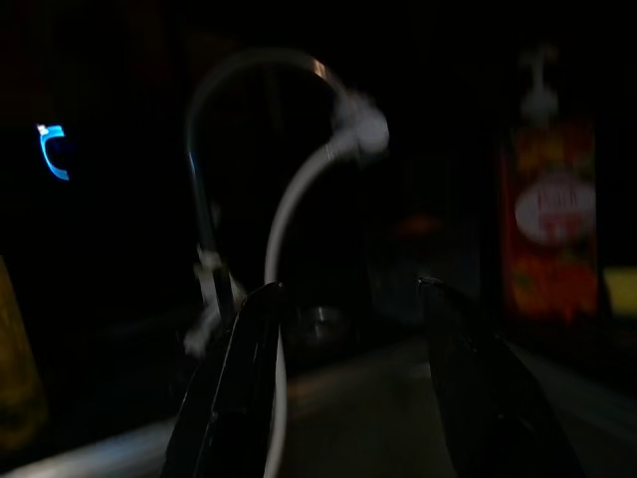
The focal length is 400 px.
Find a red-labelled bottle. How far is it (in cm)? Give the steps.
Position in the image: (546, 224)
Edge pixels: (543, 47), (551, 320)
Size in pixels = sqrt((551 - 543)**2 + (320 - 47)**2) = 273 px
Actual size ~ 29.2 cm
Depth = focal length * actual size / size in pixels = 400 * 29.2 / 273 = 42.8 cm
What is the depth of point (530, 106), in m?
0.418
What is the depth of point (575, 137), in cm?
39.9
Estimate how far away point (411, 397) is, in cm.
39.6
